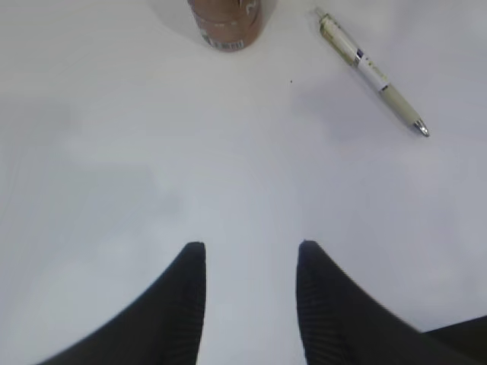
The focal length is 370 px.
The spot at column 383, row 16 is 0.0 cm above the table.
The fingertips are 20.4 cm off the table.
